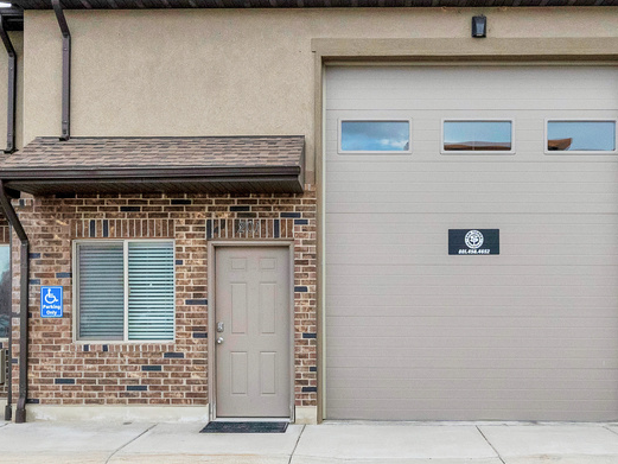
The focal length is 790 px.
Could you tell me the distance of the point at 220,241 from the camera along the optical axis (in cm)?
1027

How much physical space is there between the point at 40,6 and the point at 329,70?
3865mm

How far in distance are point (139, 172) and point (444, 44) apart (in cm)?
423

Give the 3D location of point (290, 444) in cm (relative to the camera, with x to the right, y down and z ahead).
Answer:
(-21, 241, 902)

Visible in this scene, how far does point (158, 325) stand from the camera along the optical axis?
10391mm

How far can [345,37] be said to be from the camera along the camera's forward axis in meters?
10.3

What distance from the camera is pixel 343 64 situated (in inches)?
414

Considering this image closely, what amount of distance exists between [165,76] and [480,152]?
427cm

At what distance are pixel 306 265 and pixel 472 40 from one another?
362 cm

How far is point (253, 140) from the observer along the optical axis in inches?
399

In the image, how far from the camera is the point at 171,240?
1034cm

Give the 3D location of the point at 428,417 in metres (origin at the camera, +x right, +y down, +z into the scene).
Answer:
(1.56, 2.41, 10.33)

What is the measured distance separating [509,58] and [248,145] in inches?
142

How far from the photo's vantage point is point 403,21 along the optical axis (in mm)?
10328

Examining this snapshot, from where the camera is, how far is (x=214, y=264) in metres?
10.4

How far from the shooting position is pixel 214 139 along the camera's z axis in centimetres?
1022

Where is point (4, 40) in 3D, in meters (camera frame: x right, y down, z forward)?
(-4.10, -2.57, 10.72)

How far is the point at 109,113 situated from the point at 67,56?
2.97 feet
